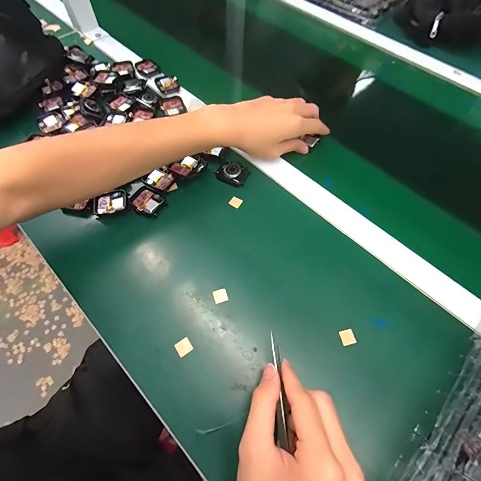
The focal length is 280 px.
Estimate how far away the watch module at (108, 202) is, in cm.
38.1
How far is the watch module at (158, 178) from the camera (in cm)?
39.9
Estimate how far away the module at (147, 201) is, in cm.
38.3
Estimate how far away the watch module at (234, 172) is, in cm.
40.9
